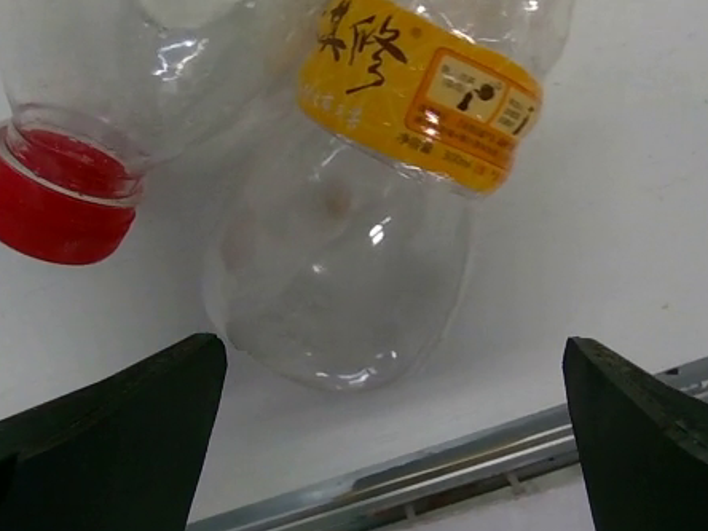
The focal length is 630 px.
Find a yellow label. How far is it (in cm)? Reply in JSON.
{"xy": [396, 83], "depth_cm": 13.1}
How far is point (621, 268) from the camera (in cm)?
23.3
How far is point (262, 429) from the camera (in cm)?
23.7
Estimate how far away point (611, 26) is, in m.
0.182
